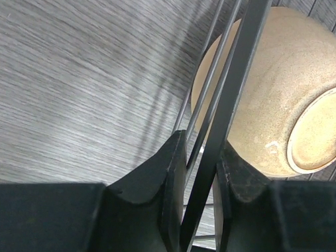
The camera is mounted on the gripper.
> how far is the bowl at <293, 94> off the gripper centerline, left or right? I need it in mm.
Right by 50 mm
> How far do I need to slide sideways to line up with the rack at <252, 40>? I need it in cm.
Right by 1.9 cm
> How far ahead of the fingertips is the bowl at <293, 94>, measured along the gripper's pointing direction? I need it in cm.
About 1.6 cm
